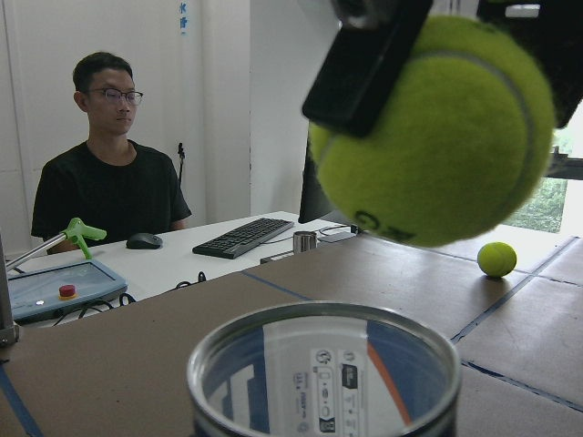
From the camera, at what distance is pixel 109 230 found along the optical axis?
1362 mm

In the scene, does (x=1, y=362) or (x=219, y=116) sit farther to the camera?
(x=219, y=116)

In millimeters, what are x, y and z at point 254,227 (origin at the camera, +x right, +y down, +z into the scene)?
(-132, 22, 1500)

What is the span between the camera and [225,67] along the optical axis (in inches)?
94.92

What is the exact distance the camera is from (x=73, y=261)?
113.6cm

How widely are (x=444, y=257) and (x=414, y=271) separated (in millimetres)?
132

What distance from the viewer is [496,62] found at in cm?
9.9

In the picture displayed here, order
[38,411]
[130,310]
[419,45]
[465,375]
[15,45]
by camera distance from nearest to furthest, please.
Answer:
[419,45], [38,411], [465,375], [130,310], [15,45]

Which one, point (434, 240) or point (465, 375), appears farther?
point (465, 375)

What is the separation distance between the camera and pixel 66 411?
16.09 inches

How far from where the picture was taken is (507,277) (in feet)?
2.633

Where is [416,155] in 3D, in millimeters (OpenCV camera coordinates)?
(30, -16, 101)

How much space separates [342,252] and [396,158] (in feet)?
2.759

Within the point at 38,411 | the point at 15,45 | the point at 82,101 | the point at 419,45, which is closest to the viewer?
the point at 419,45

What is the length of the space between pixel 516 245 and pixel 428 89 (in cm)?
105.6

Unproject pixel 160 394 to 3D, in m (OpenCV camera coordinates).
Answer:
(-0.136, 0.180, 0.438)

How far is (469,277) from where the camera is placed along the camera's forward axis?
0.799 metres

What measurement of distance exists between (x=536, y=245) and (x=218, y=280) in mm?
771

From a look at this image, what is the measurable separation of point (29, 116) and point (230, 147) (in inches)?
41.28

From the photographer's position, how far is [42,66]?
2.191 m

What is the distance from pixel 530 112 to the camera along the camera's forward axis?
102 millimetres

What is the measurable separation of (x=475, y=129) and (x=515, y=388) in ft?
1.503

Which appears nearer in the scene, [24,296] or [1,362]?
[1,362]
